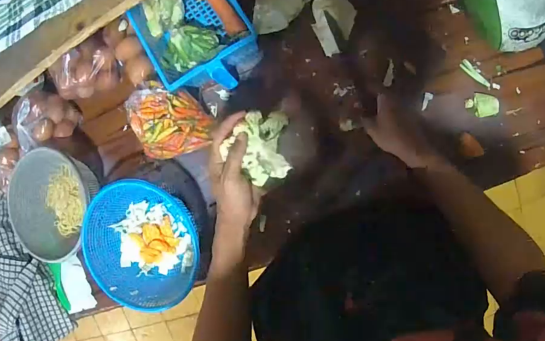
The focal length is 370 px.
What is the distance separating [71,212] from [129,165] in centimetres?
17.0

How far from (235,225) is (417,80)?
40.1 centimetres

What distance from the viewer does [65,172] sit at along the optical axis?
697 millimetres

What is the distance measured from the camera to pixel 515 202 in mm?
1243

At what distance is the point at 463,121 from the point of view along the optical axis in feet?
1.93

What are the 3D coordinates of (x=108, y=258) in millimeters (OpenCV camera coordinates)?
(-307, 161, 638)

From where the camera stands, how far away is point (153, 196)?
0.66 metres

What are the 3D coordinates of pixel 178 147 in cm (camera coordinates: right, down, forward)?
(-16.2, -4.2, 63.4)

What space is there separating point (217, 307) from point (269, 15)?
18.09 inches

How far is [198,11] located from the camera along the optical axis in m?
0.67

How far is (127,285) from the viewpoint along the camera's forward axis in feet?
2.05

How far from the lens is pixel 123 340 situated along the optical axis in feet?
5.05

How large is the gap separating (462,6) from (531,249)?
0.45m

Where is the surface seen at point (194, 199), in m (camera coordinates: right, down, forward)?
(-0.146, 0.053, 0.684)

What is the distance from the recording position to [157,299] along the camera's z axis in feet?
2.04

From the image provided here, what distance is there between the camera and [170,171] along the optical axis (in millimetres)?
692
